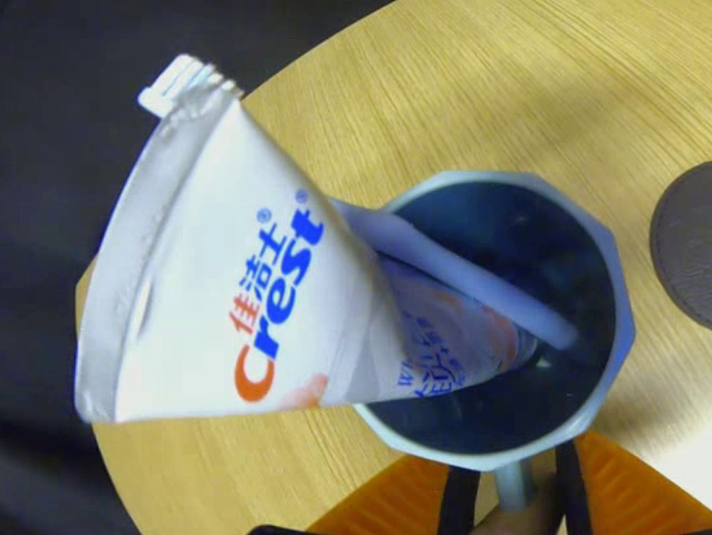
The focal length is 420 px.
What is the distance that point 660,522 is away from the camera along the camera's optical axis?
0.06m

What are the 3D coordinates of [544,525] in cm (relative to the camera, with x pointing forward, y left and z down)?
(7.9, -4.0, 7.6)

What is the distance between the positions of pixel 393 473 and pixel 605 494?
0.06m

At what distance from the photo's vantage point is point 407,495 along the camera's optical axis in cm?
9.3

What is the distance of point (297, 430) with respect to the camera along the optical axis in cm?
28.4

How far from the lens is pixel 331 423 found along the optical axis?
271 mm

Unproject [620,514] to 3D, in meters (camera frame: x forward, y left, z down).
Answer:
(0.062, -0.051, 0.064)

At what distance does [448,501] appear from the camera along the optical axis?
0.285 ft

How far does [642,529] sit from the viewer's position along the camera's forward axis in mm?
55

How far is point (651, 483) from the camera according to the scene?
7.0cm

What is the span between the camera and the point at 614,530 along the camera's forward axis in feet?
0.19

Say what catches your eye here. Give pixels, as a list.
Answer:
- white toothpaste tube [230,295]
- pale blue cup [607,362]
- toothbrush [463,270]
